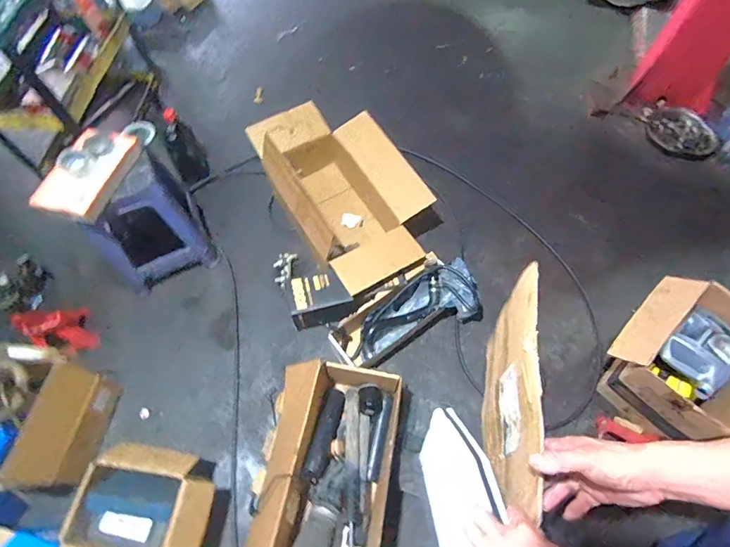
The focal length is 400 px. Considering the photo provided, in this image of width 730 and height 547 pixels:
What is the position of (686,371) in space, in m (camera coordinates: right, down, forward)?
(1.014, 0.310, 1.258)

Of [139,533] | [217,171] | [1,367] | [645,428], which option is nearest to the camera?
[139,533]

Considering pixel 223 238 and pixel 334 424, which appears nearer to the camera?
pixel 334 424

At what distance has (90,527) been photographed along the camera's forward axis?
1.073 metres

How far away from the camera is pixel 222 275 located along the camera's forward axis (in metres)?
1.708

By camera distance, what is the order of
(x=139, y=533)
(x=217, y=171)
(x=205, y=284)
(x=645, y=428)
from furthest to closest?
(x=217, y=171), (x=205, y=284), (x=645, y=428), (x=139, y=533)

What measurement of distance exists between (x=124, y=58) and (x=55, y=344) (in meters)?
1.565

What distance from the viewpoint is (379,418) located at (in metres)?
1.360

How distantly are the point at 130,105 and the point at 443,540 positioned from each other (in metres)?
2.384

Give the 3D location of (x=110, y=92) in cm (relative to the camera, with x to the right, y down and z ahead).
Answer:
(-127.0, -90.6, 199.7)

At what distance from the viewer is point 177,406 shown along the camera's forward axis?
1.453 metres

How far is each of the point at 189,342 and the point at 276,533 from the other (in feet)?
2.638

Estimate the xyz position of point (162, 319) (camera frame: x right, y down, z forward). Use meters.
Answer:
(-0.842, 0.192, 1.666)

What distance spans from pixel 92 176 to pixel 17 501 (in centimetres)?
104.3

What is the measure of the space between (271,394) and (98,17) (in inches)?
75.75

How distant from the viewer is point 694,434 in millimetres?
1229

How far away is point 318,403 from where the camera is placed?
1.326 m

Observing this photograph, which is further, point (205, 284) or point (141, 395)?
point (205, 284)

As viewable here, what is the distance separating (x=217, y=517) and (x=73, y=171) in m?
1.184

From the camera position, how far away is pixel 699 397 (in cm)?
126.7

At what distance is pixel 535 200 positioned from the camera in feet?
7.244

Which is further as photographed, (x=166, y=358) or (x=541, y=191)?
(x=541, y=191)

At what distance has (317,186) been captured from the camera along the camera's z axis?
1841mm
